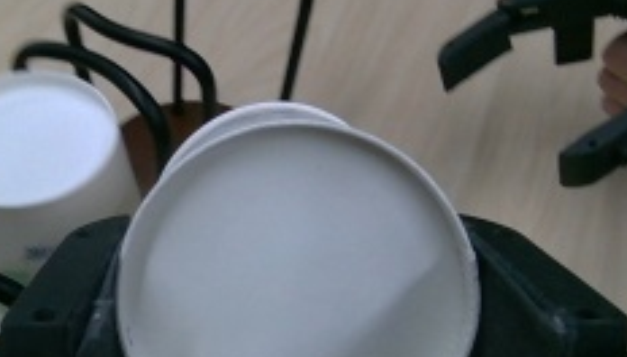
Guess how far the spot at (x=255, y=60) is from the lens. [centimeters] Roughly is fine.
40 cm
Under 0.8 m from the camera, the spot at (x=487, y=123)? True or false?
true
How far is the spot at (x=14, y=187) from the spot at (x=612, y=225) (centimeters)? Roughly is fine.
33 cm
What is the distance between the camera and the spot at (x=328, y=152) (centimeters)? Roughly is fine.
8 cm
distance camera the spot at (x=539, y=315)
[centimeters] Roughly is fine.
7 cm
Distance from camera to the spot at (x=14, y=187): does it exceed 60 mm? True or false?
true
